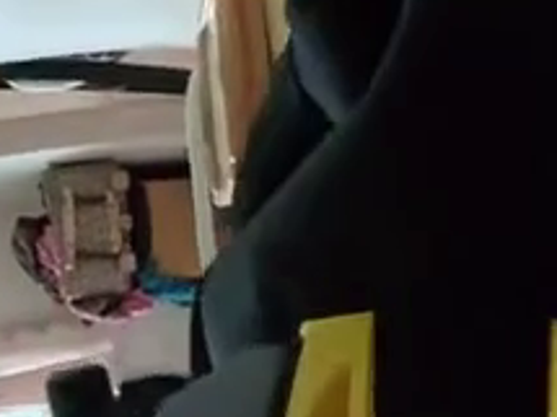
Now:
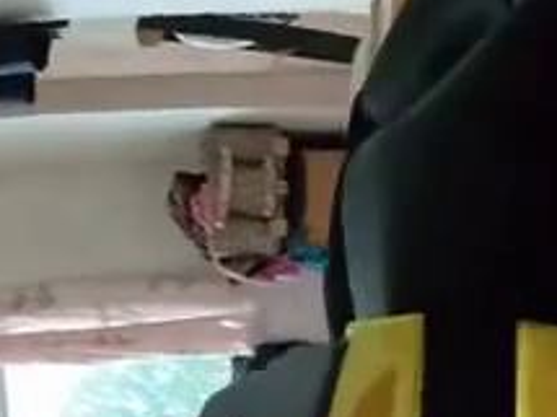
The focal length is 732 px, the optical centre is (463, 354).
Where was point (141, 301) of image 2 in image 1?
out of view
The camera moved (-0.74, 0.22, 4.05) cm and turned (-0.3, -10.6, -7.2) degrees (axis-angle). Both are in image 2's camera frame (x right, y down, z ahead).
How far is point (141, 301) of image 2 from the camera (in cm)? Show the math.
In image 1: out of view, so can't triangulate
Depth by eye ≈ 301.7 cm
